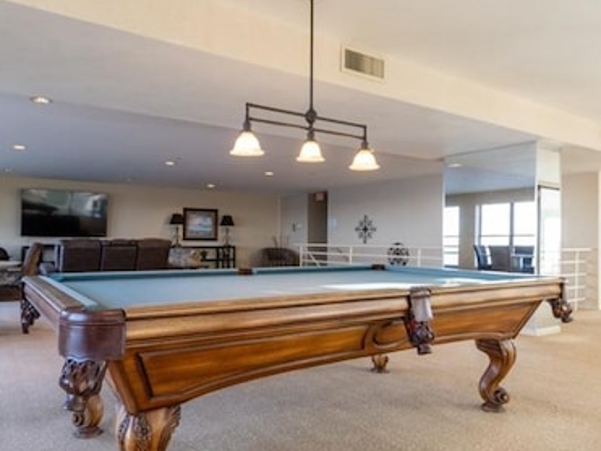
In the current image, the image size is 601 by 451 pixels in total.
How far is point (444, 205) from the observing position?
21.8 feet

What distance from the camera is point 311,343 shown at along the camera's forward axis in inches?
77.9

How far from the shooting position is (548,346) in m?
4.98

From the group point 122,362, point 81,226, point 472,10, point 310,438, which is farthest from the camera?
point 81,226

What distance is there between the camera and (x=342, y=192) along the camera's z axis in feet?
37.6

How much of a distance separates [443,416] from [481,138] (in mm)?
3239

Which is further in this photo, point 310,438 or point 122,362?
point 310,438

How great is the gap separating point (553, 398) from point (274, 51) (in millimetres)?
2927

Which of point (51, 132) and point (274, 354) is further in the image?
point (51, 132)

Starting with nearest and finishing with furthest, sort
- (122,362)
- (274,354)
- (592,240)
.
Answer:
(122,362), (274,354), (592,240)

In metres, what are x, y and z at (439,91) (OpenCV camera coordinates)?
(1.12, -1.10, 4.03)

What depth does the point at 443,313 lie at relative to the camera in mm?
2503

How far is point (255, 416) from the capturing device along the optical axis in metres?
2.76

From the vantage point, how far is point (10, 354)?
382cm

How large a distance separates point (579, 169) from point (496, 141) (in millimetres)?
2956

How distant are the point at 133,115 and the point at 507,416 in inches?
169

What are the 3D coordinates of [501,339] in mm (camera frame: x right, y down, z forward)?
(1207, 700, 3033)

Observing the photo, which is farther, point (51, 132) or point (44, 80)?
point (51, 132)

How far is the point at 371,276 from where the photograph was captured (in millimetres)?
3389

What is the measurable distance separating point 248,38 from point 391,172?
655cm

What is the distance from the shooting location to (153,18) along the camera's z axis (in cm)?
249

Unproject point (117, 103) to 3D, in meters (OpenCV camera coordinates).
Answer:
(-1.47, -0.98, 3.62)

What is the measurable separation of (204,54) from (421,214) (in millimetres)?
7602
